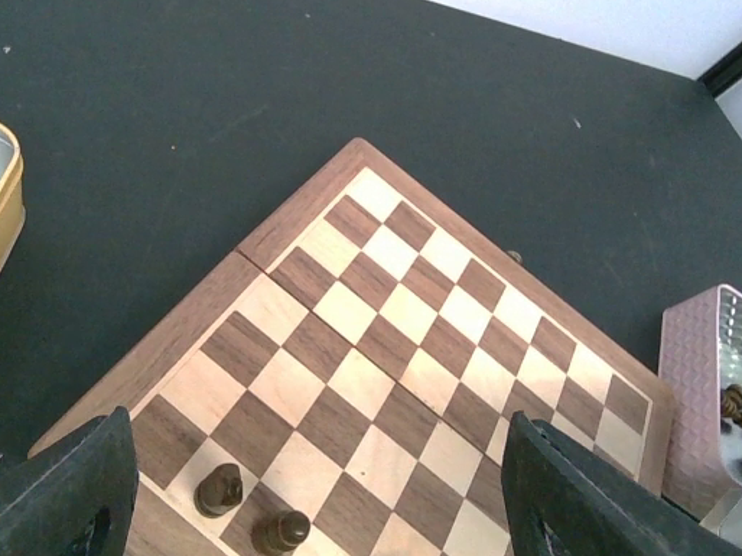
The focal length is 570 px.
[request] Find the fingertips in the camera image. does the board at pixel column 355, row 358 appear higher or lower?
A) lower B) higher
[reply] B)
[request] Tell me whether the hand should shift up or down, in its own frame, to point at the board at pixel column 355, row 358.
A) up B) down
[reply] B)
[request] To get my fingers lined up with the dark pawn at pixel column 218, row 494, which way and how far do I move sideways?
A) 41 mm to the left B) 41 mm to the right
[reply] A)
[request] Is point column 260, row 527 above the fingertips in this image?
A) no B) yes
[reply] A)
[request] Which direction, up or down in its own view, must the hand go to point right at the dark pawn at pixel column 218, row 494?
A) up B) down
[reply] B)
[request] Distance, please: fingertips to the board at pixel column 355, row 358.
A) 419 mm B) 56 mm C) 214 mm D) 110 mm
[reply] C)
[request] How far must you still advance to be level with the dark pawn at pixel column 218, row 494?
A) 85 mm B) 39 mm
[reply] A)
